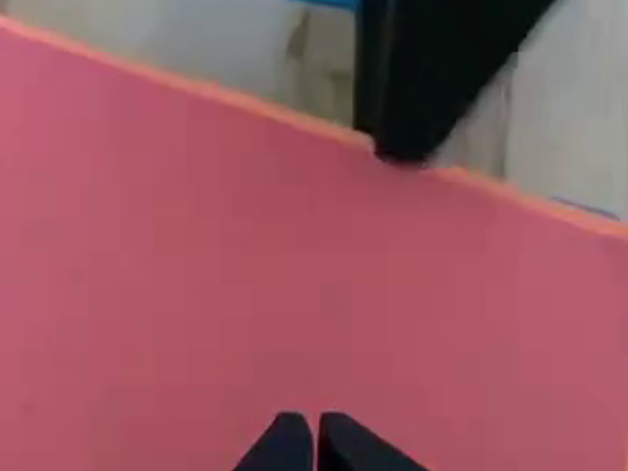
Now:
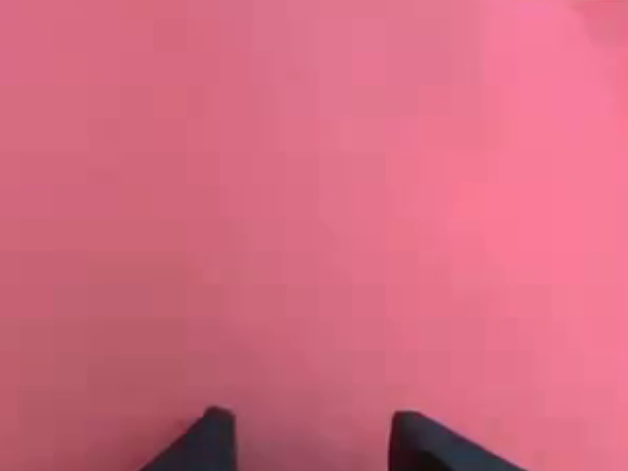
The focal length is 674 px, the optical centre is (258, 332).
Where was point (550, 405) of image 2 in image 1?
out of view
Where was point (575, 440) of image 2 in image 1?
out of view
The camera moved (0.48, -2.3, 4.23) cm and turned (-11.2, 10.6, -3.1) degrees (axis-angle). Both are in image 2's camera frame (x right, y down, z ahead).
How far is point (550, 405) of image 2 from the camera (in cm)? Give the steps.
Match in image 1: out of view, so can't triangulate
Depth ≈ 12.5 cm
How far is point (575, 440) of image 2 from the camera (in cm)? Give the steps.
Match in image 1: out of view, so can't triangulate
Depth ≈ 12.4 cm
